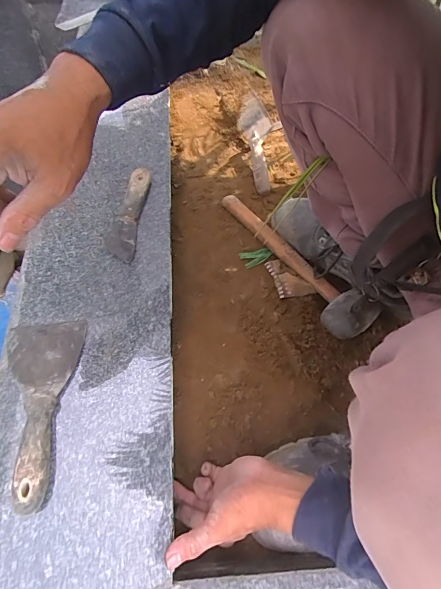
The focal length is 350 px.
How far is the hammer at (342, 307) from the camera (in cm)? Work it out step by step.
Edge pixels: (222, 203), (377, 318)
Real span across the view: about 33.5 cm
Span in pixels = sqrt((377 - 222)^2 + (318 - 203)^2) = 193 px
Depth = focal length * real span / span in pixels = 350 * 33.5 / 193 = 60.8 cm
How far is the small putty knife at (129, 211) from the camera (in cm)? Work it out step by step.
Edge pixels: (139, 168), (119, 259)
Real span across the view: about 14.6 cm
Span in pixels = sqrt((139 - 119)^2 + (259 - 168)^2) = 93 px
Depth = focal length * real span / span in pixels = 350 * 14.6 / 93 = 54.9 cm
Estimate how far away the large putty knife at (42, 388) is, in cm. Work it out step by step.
Edge pixels: (39, 324), (39, 511)
Real span across the view: about 21.1 cm
Span in pixels = 511 - 324 = 187 px
Depth = focal length * real span / span in pixels = 350 * 21.1 / 187 = 39.5 cm
